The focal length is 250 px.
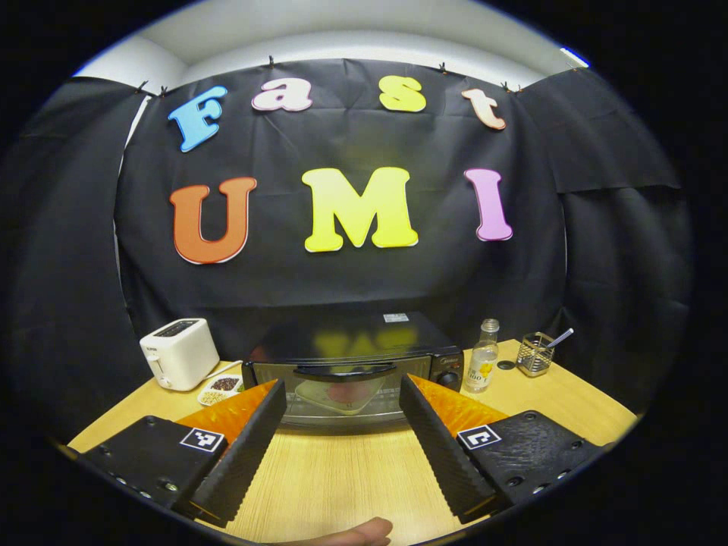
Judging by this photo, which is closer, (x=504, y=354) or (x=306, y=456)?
(x=306, y=456)

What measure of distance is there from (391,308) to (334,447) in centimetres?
46.4

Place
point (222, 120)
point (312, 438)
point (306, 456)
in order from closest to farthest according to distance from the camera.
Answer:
1. point (306, 456)
2. point (312, 438)
3. point (222, 120)

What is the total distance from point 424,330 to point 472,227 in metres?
0.467

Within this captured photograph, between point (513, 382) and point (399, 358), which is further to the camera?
point (513, 382)

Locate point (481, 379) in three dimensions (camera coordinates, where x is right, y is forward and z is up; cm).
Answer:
(24.4, 40.7, -24.1)

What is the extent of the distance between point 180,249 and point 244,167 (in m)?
0.342

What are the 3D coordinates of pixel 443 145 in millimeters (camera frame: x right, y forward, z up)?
(269, 663, 475)

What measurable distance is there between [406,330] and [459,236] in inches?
17.05

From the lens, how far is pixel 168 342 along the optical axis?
369mm

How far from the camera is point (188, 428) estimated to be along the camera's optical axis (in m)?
0.057

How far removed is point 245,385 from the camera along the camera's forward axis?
0.920 ft

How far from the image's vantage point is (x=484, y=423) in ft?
0.254

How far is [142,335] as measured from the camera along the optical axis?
1.838 ft

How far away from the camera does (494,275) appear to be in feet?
2.355

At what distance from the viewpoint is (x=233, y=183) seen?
58.2 centimetres

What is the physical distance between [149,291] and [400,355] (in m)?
0.804

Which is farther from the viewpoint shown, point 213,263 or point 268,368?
point 213,263

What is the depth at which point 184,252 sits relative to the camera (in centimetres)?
57.9

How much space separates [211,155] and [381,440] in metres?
0.922

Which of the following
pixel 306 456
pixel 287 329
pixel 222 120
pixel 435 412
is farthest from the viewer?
pixel 222 120

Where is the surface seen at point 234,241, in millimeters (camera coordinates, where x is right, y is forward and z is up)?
(-362, 609, 104)

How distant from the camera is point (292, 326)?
447 millimetres
